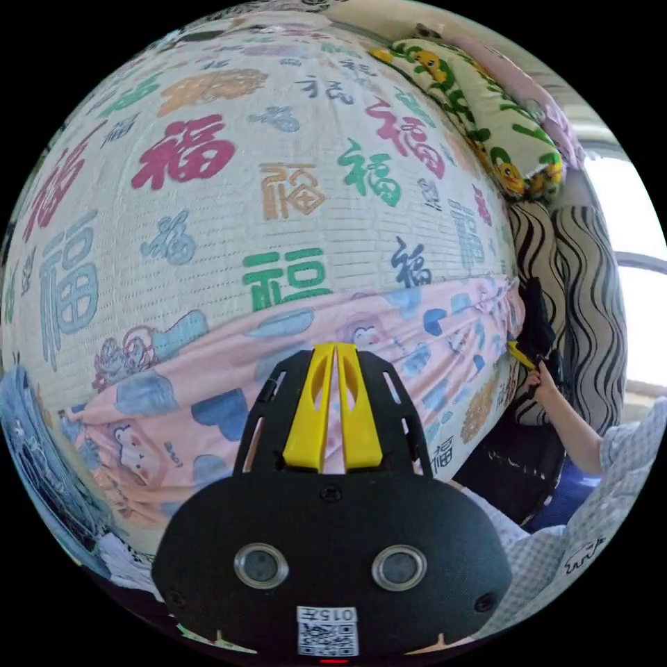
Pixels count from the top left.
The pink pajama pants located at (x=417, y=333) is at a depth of 325 millimeters.
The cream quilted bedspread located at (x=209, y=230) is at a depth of 178 millimeters.
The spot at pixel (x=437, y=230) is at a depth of 335 millimeters.
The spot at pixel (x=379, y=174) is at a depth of 261 millimeters.
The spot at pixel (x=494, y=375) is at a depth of 566 millimeters.
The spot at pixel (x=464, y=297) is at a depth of 395 millimeters.
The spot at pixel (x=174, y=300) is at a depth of 171 millimeters.
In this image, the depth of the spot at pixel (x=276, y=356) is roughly 228 millimeters.
